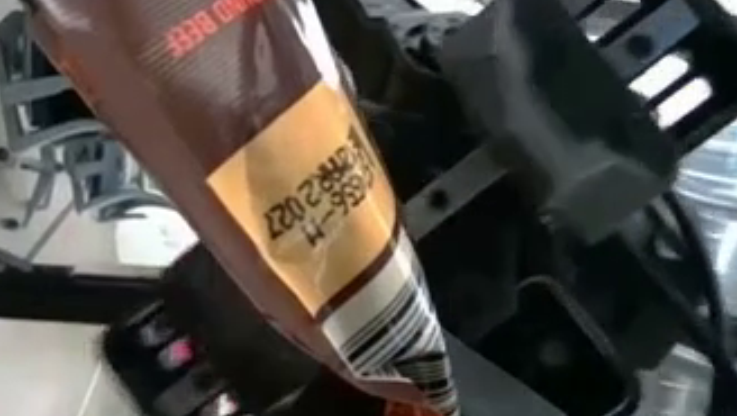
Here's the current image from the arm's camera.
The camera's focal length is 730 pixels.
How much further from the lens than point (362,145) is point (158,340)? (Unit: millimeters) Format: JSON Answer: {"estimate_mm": 132}
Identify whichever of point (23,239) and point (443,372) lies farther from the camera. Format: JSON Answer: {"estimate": "point (23,239)"}
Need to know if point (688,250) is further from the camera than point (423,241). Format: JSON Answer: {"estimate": true}
